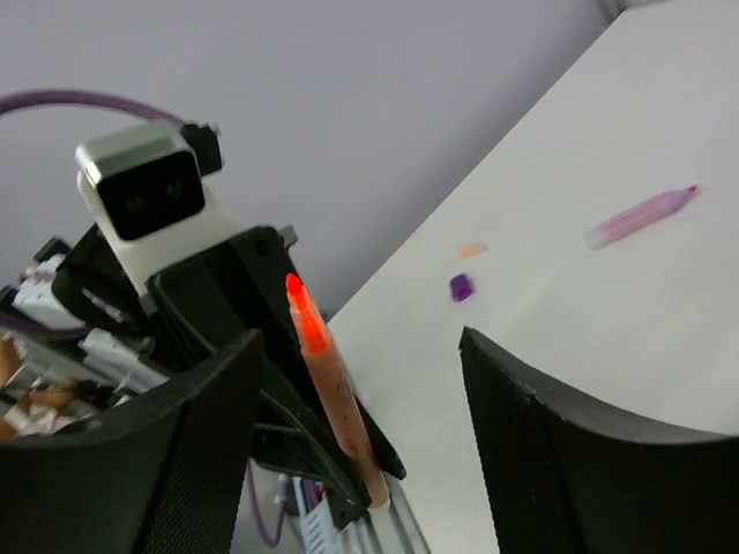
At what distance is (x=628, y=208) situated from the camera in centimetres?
45.9

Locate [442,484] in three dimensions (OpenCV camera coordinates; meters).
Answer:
(0.069, 0.190, 0.413)

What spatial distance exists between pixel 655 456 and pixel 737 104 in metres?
0.554

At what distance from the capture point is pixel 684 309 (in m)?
0.355

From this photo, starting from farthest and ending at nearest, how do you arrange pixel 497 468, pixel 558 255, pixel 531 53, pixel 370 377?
pixel 531 53 > pixel 370 377 > pixel 558 255 > pixel 497 468

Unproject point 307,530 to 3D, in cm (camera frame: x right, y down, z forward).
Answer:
(-6.6, 27.8, 49.3)

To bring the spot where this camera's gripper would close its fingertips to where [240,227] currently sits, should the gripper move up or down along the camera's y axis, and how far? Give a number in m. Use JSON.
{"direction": "up", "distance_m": 0.046}

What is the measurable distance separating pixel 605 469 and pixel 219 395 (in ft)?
0.264

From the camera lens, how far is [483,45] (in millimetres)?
730

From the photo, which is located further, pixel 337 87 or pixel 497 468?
pixel 337 87

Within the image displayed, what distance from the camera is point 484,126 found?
0.780 meters

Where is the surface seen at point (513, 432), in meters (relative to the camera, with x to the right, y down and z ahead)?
(0.032, 0.034, 0.099)

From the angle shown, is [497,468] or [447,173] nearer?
[497,468]

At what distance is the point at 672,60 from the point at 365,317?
0.526 m

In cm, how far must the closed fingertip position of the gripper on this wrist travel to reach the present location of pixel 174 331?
9.7

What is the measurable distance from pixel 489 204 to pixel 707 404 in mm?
395

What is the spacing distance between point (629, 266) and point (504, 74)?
47.6 cm

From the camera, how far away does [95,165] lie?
172 millimetres

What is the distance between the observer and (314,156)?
0.718 meters

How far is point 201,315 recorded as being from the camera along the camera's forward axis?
0.608 ft

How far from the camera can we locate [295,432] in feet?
0.567

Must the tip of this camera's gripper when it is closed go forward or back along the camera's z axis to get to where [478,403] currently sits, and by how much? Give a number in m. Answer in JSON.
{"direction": "back", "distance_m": 0.019}

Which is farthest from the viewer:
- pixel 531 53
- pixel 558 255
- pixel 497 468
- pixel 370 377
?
pixel 531 53

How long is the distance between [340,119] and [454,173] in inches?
8.82

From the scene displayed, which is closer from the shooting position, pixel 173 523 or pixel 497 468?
pixel 173 523

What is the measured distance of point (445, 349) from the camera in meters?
0.525

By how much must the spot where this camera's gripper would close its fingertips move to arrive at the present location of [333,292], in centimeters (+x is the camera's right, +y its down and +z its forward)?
(-6.0, 0.5, 66.5)
